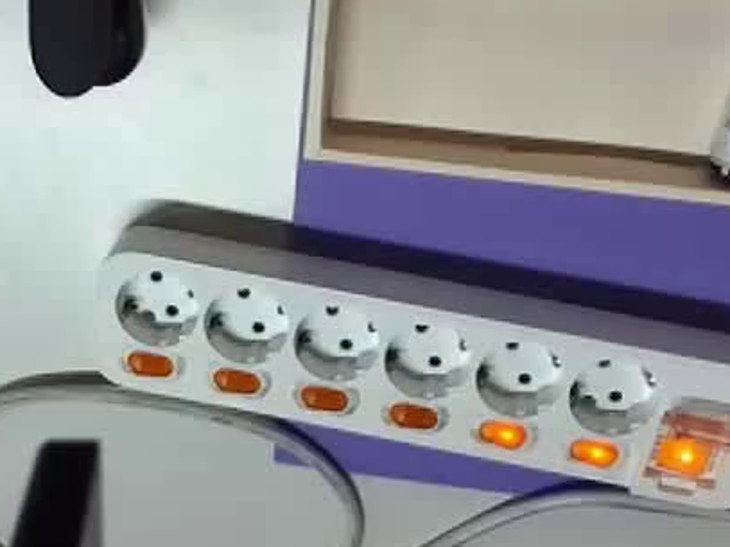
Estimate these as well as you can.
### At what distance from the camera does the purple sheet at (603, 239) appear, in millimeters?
619 millimeters

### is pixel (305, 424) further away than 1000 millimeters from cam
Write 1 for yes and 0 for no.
0

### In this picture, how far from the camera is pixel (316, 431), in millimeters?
664 millimeters

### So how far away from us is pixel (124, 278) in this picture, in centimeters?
60.1 centimeters

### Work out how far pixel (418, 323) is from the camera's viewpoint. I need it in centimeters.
60.4 centimeters

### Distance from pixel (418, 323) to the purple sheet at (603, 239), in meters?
0.093 meters

